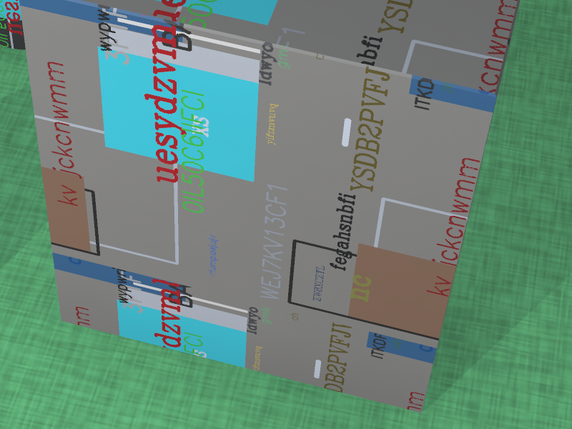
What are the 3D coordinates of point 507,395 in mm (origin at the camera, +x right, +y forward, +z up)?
(95, 605, -78)

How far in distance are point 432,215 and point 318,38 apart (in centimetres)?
8.1

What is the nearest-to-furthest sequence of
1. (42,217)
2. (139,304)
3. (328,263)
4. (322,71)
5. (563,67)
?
(322,71)
(328,263)
(139,304)
(42,217)
(563,67)

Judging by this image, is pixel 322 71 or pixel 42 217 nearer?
pixel 322 71

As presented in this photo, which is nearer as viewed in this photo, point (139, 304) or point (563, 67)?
point (139, 304)

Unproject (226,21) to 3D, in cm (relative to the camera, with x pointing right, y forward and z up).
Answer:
(-2.0, 46.2, 6.3)

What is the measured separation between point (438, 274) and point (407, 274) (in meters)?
0.012

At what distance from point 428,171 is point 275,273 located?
94 millimetres

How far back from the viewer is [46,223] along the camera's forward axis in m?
0.652

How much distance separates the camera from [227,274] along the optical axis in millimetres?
558

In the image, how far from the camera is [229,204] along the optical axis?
1.720ft

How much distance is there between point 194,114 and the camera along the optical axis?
1.612 ft

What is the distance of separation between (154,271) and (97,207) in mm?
39

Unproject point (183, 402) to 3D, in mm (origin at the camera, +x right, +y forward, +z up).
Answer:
(-43, 595, -79)

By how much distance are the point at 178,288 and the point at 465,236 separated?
0.508 ft

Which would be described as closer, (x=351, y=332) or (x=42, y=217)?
(x=351, y=332)

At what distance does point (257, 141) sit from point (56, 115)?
0.077m

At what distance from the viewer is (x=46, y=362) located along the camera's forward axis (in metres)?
0.604

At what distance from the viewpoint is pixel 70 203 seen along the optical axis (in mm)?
550

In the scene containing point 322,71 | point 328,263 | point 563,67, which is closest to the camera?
point 322,71

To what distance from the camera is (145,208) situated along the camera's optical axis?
54.0 centimetres

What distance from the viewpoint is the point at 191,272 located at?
0.564 meters

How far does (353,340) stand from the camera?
570 mm
